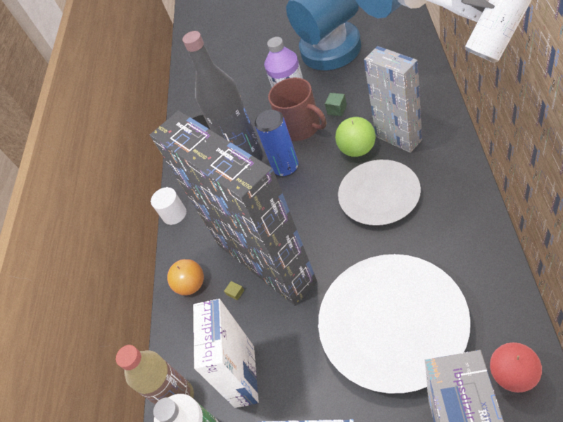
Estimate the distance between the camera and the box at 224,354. I'd estimate 72.0 centimetres.
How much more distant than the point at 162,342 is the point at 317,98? Just about 25.2 centimetres.
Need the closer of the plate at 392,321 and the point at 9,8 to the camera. The nearer one is the plate at 392,321.
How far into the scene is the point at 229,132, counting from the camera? Approximately 102.3 centimetres.
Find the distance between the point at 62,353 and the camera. The point at 62,353 sits about 100.8 centimetres away.
